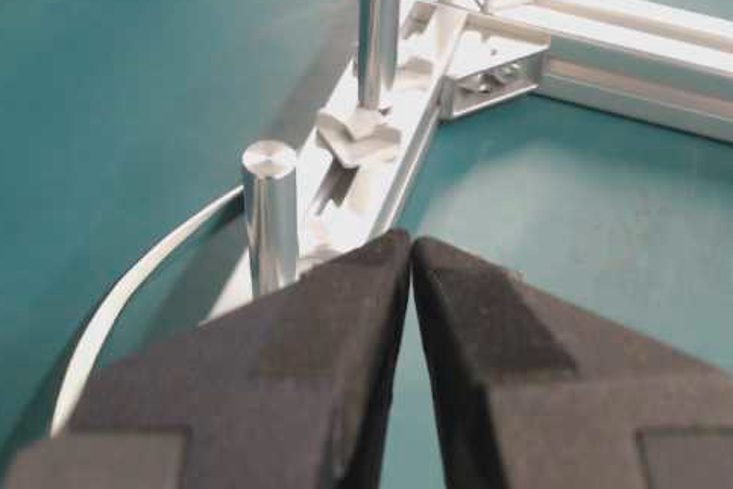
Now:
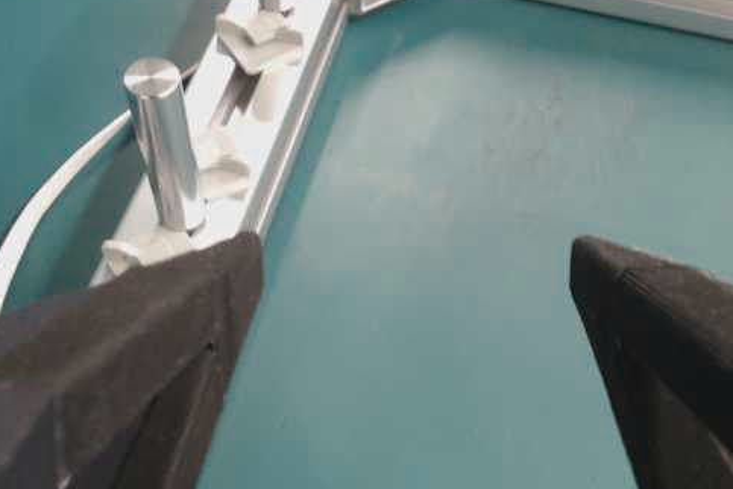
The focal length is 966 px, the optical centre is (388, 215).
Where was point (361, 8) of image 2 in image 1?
[452, 113]
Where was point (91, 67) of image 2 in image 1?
[186, 154]
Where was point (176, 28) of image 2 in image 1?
[270, 122]
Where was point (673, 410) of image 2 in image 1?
on the gripper
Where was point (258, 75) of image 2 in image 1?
[355, 169]
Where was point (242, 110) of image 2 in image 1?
[336, 202]
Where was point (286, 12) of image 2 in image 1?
[383, 111]
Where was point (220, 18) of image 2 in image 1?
[321, 113]
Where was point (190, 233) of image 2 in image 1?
hidden
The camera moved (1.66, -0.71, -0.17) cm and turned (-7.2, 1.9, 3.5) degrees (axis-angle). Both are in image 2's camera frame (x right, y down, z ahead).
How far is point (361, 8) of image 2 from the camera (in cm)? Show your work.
Match in image 1: (452, 113)
Lens distortion: small
Corrected for the turn = (452, 113) rotated by (7.2, -1.9, -3.5) degrees = (411, -15)
Parallax in x = 411 - 361 = 50 px
Pixels from centre = 411 - 388 = 23 px
Depth = (focal length * move right - pixels from centre * move ahead) / parallax = (966 * 1.66 - 23 * (-0.17)) / 50 = (1603.56 - (-3.91)) / 50 = 1607.47 / 50 = 32.1 cm
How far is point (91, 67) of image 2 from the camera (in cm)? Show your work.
Match in image 1: (186, 154)
Lens distortion: small
Corrected for the turn = (186, 154) rotated by (7.2, -1.9, -3.5) degrees = (142, 43)
Parallax in x = 142 - 91 = 51 px
Pixels from centre = 142 - 388 = -246 px
Depth = (focal length * move right - pixels from centre * move ahead) / parallax = (966 * 1.66 - (-246) * (-0.17)) / 51 = (1603.56 - 41.82) / 51 = 1561.74 / 51 = 30.6 cm
